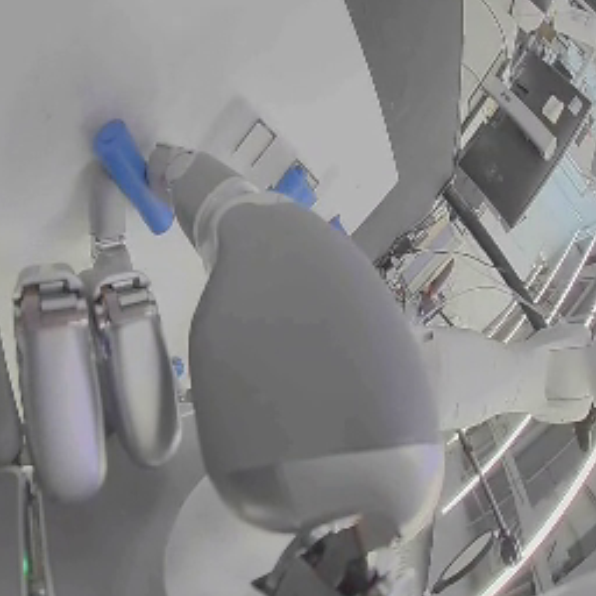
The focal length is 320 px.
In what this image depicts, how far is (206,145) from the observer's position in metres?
0.137

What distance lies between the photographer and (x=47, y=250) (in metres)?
0.114

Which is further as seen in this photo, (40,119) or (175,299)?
(175,299)

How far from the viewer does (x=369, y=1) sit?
5.79 inches

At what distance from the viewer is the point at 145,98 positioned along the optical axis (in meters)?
0.099

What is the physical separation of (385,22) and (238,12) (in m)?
0.116

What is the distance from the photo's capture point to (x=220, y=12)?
95 millimetres

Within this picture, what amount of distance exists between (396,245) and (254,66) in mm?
605

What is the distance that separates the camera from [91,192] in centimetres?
11.0

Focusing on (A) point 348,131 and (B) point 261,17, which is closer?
(B) point 261,17

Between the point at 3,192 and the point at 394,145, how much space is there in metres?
0.322

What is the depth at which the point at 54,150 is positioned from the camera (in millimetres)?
86

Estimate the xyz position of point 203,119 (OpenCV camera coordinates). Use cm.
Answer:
(-4.0, -6.4, 12.6)

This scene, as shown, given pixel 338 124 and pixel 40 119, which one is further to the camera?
pixel 338 124

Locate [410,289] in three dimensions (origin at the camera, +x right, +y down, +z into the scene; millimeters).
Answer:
(356, -12, 989)

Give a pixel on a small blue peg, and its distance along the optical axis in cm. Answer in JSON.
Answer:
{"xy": [133, 175], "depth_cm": 10.7}

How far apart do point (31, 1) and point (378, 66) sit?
8.12 inches

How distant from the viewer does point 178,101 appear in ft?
0.362
